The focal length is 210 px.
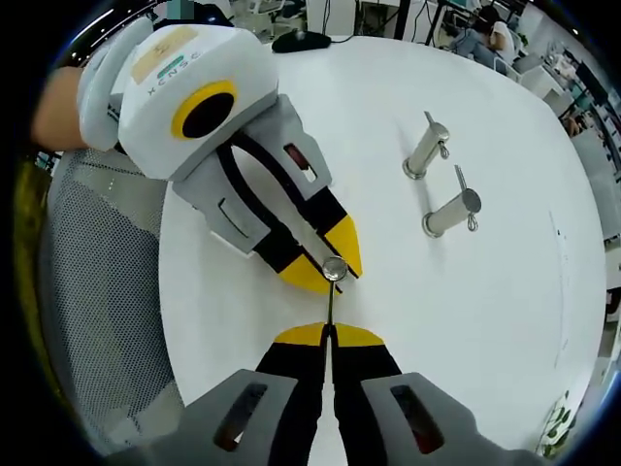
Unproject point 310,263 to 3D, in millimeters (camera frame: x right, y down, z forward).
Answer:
(-7, 18, 126)

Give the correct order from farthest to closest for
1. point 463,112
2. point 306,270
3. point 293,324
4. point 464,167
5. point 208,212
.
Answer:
point 463,112 → point 464,167 → point 293,324 → point 306,270 → point 208,212

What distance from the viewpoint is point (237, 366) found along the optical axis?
151 mm

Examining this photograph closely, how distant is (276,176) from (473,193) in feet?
0.456

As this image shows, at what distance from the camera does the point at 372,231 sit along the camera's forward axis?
0.180 metres

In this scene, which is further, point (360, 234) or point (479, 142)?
point (479, 142)

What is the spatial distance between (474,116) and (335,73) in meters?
0.235

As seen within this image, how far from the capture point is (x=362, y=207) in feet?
0.609

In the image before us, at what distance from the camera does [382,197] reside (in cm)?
18.8

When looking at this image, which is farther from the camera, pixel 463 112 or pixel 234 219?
pixel 463 112

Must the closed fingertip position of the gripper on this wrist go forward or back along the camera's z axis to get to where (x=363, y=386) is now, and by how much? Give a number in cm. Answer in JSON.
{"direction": "back", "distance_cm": 7.3}

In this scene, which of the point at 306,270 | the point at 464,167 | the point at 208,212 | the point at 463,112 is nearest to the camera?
the point at 208,212

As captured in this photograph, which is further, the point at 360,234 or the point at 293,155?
the point at 360,234

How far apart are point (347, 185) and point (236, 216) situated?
11.5 cm

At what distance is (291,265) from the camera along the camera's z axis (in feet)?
0.406

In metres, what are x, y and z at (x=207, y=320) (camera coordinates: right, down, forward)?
(-0.111, 0.082, 0.161)

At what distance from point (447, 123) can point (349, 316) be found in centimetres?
27.3

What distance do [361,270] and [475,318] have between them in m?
0.144

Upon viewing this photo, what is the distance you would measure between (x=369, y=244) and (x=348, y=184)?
6.0 centimetres

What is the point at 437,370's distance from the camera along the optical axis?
0.473 ft

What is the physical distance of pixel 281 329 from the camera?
0.160m

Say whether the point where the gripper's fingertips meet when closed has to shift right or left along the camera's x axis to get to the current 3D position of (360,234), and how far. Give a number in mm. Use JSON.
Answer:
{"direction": "right", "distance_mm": 29}

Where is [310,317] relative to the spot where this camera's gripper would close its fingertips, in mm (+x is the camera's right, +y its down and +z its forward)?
(-15, 8, 37)

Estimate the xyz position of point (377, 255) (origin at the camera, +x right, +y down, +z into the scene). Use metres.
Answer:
(0.048, 0.018, 0.174)

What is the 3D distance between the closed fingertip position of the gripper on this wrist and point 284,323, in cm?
5.3

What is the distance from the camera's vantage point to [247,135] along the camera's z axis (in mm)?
100

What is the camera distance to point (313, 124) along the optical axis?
212 mm
